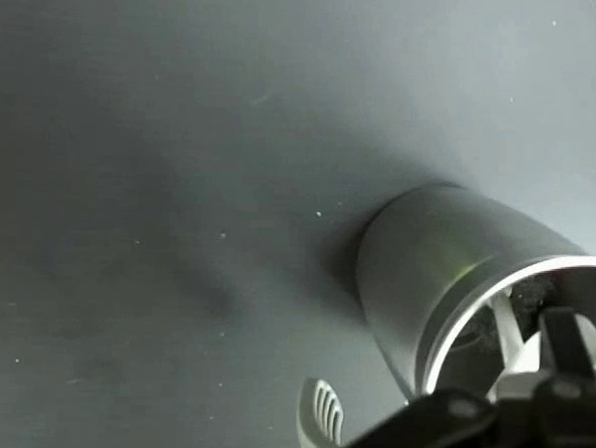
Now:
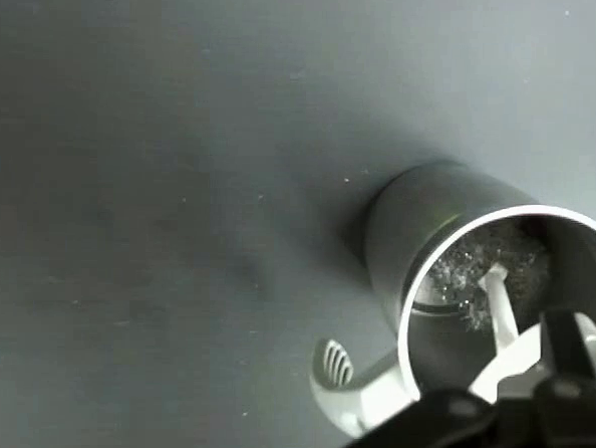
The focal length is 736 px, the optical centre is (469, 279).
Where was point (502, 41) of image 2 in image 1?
[485, 56]
